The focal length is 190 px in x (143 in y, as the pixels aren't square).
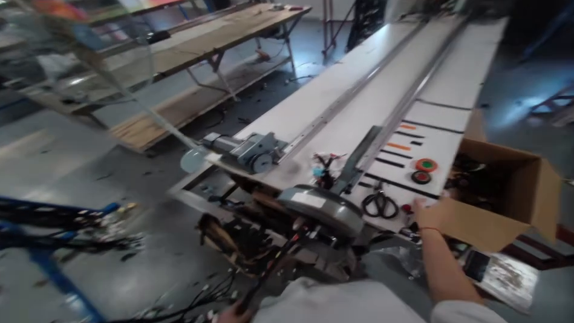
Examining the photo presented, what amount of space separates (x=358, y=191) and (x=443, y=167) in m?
0.327

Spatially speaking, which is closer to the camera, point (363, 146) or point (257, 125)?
point (363, 146)

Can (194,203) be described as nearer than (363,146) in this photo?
No

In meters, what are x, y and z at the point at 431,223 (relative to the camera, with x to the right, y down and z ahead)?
(0.367, 0.208, 0.419)

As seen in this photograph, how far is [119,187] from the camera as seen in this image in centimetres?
207.1

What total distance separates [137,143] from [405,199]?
2452 mm

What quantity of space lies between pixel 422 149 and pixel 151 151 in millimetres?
2316

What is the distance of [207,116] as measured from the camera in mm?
2565

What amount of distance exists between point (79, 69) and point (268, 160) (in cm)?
152.2

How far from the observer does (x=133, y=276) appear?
139.2 cm

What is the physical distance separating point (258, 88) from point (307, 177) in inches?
95.84

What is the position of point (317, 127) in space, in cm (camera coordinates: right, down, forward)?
(13.1, -18.0, 80.6)

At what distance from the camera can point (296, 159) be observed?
0.707m

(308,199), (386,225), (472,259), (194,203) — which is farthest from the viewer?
(472,259)

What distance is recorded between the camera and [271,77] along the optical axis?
108.26 inches

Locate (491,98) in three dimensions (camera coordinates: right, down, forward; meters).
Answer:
(2.089, -0.849, 1.744)

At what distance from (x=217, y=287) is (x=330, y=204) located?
1274 millimetres

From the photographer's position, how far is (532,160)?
2.124ft

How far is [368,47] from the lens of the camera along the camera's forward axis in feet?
4.518

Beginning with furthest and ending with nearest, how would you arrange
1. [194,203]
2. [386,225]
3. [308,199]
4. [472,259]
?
[472,259]
[194,203]
[386,225]
[308,199]

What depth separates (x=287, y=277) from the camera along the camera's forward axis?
1.117 metres

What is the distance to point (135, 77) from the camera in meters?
1.264
